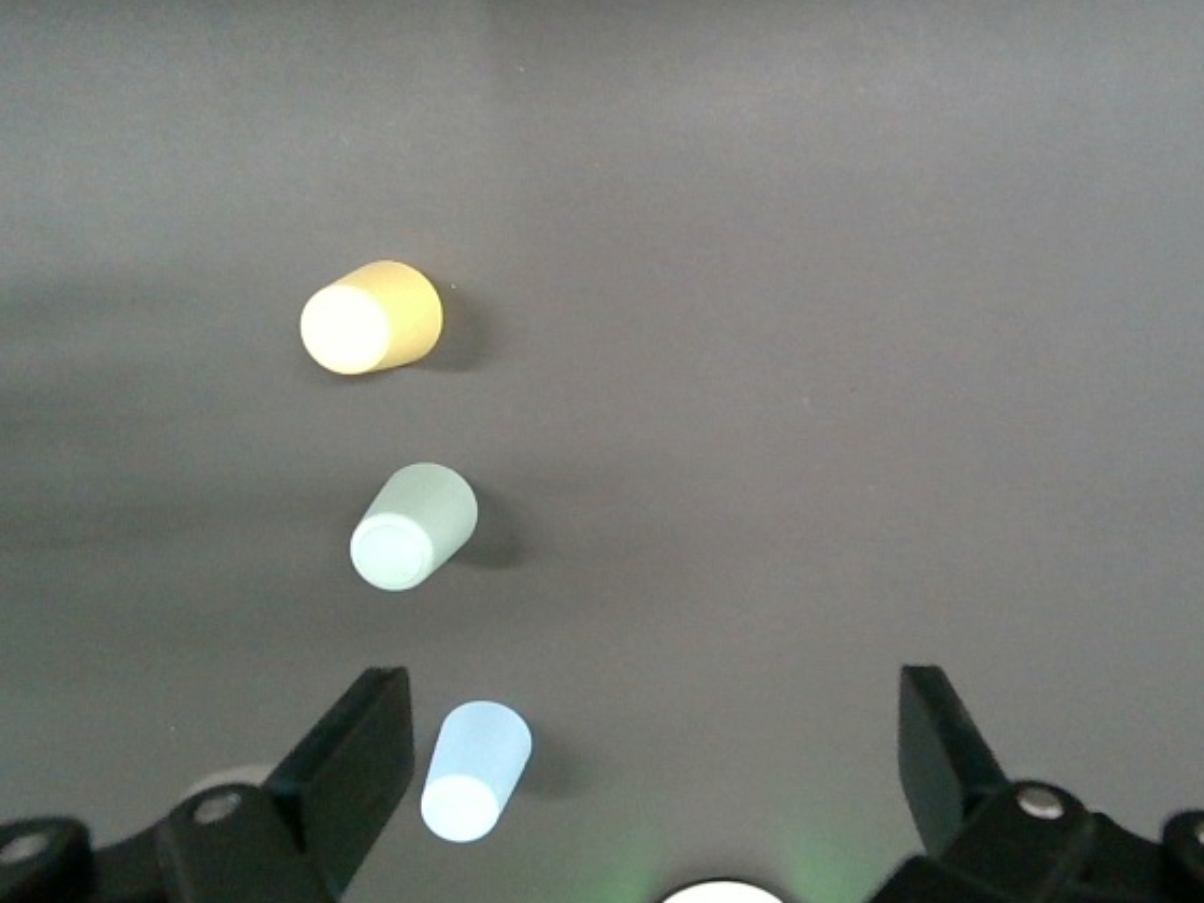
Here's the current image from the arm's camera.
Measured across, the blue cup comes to 6.9 cm.
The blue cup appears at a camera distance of 60.9 cm.
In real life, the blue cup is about 10.5 cm long.
